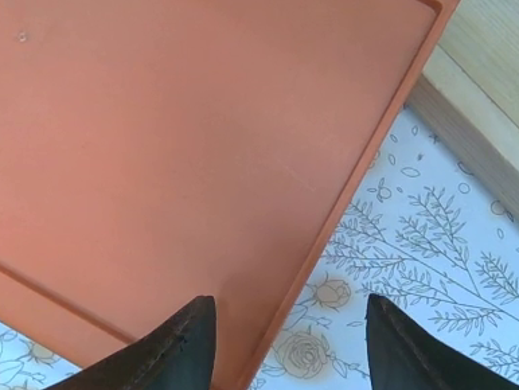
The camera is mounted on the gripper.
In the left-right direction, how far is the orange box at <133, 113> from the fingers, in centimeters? Left: 4.9 cm
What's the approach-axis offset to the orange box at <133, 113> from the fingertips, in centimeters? 5.4 cm
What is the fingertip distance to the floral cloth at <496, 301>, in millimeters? 192 mm
